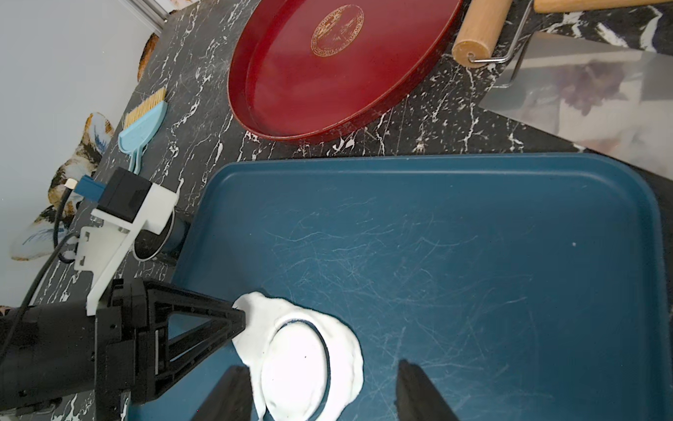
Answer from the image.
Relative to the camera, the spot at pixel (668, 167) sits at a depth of 19.3 centimeters.
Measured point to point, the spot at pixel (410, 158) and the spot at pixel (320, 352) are 15.3 centimeters apart.
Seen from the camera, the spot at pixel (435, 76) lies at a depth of 29.2 centimeters.
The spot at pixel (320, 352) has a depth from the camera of 24.7 centimeters.
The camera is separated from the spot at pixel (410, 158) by 26.3 centimeters.
